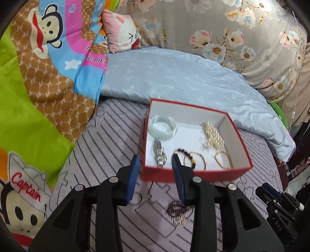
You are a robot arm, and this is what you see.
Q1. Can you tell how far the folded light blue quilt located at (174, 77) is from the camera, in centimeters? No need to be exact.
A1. About 48 centimeters.

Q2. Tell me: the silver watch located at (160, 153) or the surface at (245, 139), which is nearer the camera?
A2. The nearer one is the silver watch located at (160, 153).

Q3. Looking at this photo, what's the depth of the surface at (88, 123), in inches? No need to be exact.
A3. The depth is 11 inches.

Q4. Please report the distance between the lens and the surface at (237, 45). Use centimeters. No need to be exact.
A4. Close to 67 centimeters.

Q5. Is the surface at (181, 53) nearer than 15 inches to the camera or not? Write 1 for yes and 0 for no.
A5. 0

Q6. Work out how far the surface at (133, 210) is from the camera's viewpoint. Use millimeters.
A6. I'd estimate 161 millimeters.

